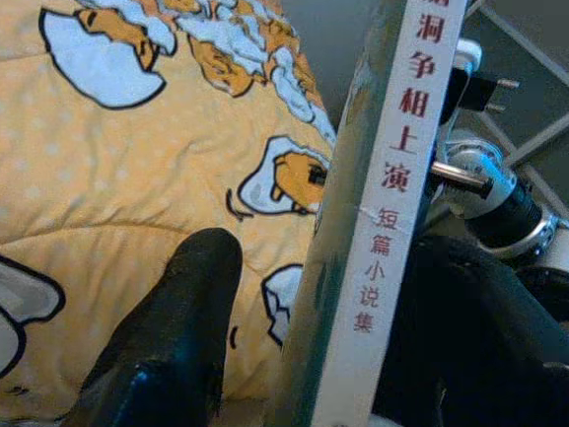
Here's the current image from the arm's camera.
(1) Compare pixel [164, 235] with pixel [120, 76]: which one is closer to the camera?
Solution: pixel [164, 235]
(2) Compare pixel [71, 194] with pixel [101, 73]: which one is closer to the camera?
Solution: pixel [71, 194]
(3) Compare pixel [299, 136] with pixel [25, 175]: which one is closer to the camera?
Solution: pixel [25, 175]
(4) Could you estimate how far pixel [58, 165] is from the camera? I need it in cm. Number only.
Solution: 32.9
